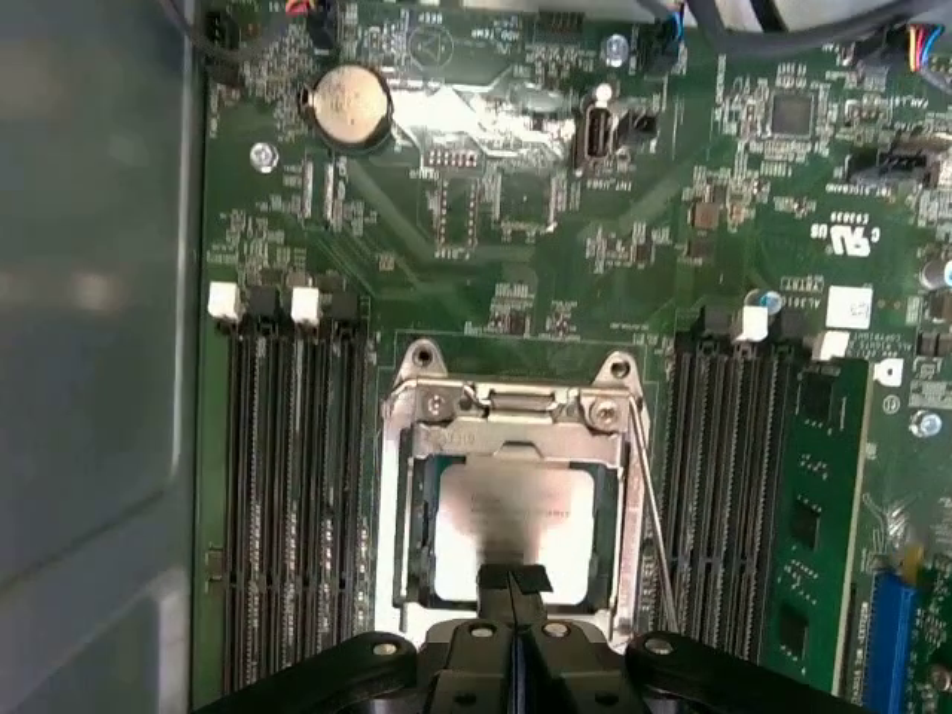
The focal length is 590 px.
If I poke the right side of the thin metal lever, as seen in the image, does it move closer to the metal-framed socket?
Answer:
Yes
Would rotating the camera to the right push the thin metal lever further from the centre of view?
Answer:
No
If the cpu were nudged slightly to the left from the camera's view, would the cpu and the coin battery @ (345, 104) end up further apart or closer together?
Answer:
Closer together
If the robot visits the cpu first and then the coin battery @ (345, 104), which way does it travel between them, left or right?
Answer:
Left
